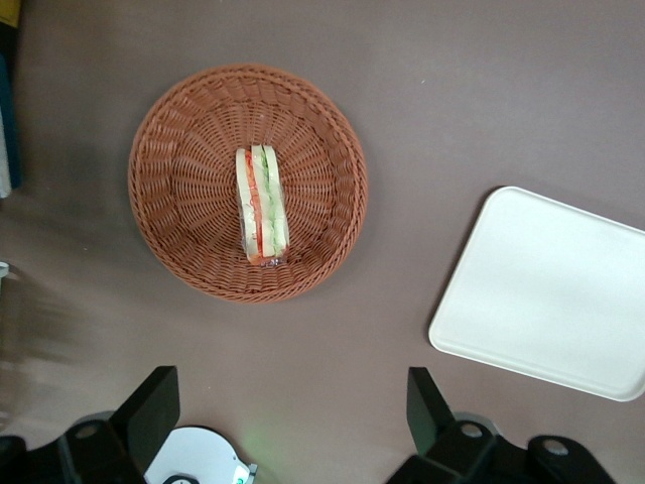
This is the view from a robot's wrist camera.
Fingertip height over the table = 40 cm
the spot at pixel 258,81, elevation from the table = 4 cm
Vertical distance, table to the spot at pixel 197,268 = 4 cm
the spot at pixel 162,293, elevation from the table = 0 cm
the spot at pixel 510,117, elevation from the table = 0 cm
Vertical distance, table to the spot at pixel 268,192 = 8 cm
